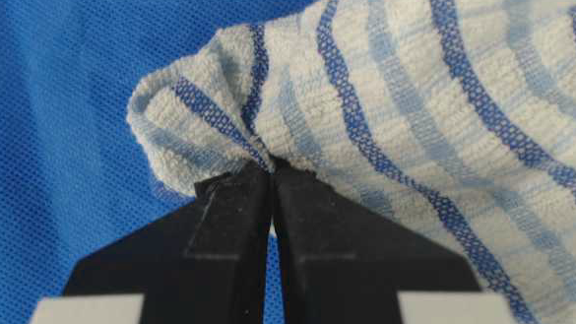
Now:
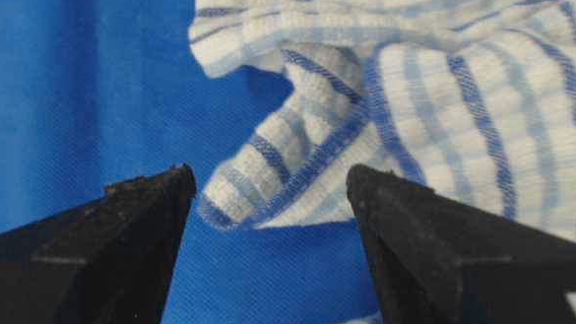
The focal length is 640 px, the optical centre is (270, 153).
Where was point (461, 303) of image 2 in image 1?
on the gripper
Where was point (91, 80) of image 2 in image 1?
[29, 157]
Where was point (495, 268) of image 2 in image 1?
on the gripper
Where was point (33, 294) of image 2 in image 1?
on the gripper
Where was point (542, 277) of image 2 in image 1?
on the gripper
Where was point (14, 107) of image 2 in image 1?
out of view
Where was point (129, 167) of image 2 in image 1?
hidden
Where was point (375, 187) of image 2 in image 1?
on the gripper
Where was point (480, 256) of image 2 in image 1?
on the gripper
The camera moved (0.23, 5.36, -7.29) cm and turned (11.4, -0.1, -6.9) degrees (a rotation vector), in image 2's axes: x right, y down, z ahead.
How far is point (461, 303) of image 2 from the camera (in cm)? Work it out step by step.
Same point in image 1: it moves with the camera, so can't triangulate
Depth ≈ 8.6 cm
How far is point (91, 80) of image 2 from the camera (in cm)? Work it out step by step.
Same point in image 1: (29, 157)
Lens distortion: small
With the camera's turn undone = (29, 157) rotated by (-11.4, 0.1, 6.9) degrees = (20, 256)
Parallax in y = 256 - 80 = 176 px
Pixels from centre = 256 - 153 = 103 px
Depth = (focal length * move down - pixels from centre * move ahead) / parallax = (640 * 5.36 - 103 * (-7.29)) / 176 = (3430.4 - (-750.87)) / 176 = 4181.27 / 176 = 23.8 cm
